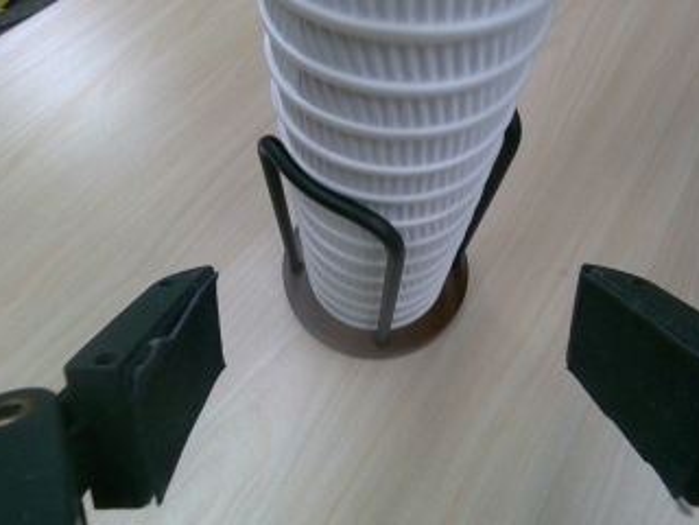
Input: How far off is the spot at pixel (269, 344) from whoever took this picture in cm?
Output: 26.4 centimeters.
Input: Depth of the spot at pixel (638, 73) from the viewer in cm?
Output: 37.5 centimeters.
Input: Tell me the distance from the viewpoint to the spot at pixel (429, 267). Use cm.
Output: 20.3 centimeters.
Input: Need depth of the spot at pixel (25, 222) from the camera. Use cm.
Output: 29.3 centimeters.
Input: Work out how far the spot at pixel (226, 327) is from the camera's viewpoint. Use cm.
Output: 26.8 centimeters.
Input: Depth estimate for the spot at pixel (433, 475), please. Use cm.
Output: 23.6 centimeters.
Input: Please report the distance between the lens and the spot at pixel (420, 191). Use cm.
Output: 14.8 centimeters.
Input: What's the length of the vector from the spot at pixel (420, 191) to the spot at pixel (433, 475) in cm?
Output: 15.7 centimeters.
